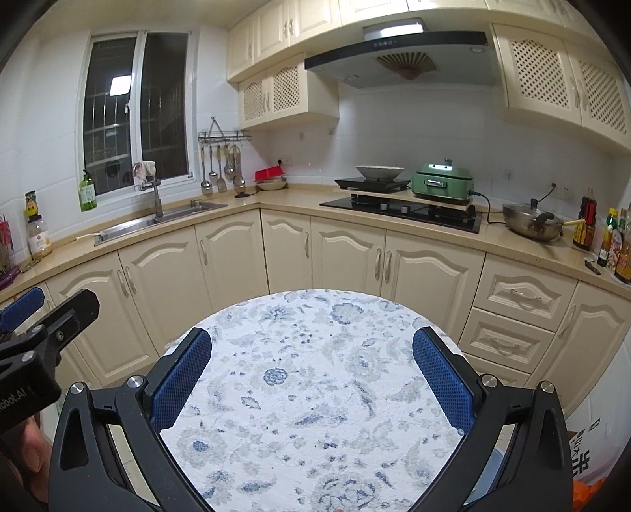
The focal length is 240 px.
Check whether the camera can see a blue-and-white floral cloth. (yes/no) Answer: yes
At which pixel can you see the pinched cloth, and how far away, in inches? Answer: I can't spot any pinched cloth.
